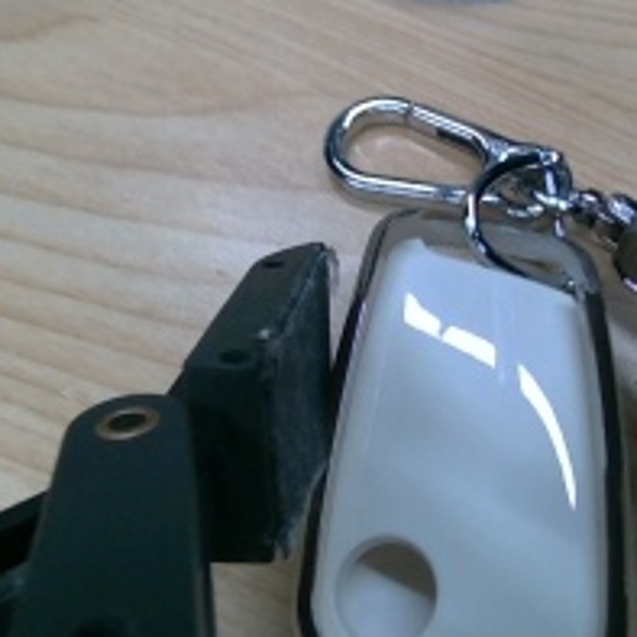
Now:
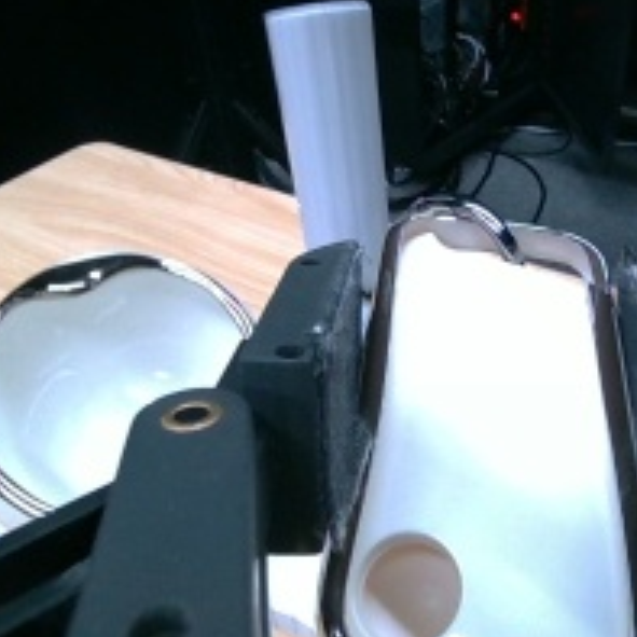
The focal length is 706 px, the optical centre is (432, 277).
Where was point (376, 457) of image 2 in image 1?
moved
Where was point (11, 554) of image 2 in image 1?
on the gripper
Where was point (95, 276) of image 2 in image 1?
out of view
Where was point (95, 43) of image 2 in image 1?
out of view
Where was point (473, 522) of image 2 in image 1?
moved
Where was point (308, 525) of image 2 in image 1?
on the gripper
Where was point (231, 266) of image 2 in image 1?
out of view
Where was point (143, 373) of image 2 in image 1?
out of view
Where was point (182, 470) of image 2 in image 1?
on the gripper
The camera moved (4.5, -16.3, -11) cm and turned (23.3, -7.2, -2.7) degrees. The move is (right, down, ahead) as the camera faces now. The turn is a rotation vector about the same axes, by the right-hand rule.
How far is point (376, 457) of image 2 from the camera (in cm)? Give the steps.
Same point in image 1: it moved, so can't triangulate
Depth by eye ≈ 7.9 cm
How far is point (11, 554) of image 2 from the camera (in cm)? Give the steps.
Same point in image 1: it moves with the camera, so can't triangulate
Depth by eye ≈ 5.9 cm
